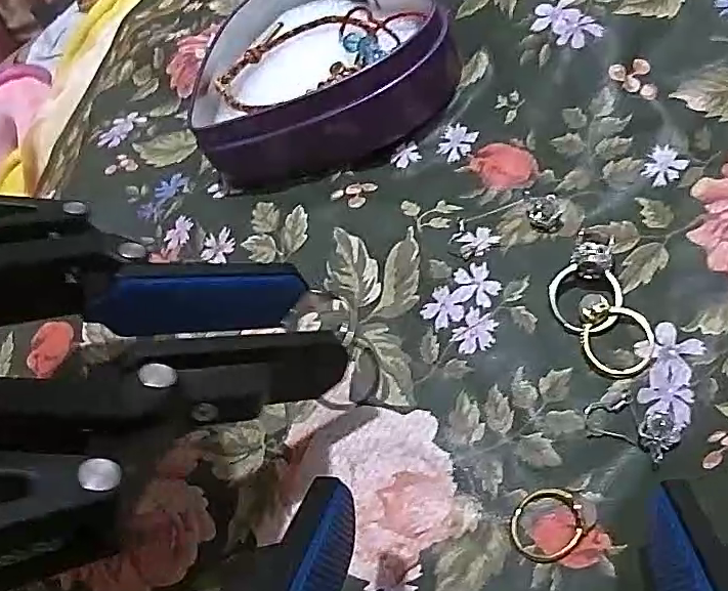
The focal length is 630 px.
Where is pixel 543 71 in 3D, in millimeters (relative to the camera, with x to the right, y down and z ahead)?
(61, -81, 208)

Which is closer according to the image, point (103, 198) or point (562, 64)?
point (562, 64)

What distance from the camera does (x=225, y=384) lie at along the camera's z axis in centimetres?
13.1

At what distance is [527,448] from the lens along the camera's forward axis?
155 millimetres

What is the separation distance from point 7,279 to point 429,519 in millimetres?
122

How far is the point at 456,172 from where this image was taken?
0.704 feet

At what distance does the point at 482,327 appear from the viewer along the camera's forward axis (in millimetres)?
174

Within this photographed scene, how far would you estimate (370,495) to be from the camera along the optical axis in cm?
16.0

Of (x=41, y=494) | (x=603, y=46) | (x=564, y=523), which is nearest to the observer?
(x=41, y=494)

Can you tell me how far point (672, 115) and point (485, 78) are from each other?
0.070m

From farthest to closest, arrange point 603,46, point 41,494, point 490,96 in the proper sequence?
1. point 490,96
2. point 603,46
3. point 41,494

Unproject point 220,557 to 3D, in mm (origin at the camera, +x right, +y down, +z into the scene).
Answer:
(-42, 70, 161)

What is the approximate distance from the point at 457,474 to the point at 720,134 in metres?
0.133

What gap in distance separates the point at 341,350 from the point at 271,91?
0.121 metres

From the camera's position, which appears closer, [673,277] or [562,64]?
[673,277]

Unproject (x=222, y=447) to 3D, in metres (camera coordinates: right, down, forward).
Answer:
(-0.043, 0.043, 0.179)

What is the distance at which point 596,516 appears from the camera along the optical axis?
0.462 feet

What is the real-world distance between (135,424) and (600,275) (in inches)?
5.20

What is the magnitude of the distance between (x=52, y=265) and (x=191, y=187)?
0.370 ft

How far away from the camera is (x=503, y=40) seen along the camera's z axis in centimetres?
22.1

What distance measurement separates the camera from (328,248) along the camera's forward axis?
0.207m

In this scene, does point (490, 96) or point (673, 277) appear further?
point (490, 96)

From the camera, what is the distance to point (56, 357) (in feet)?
0.702
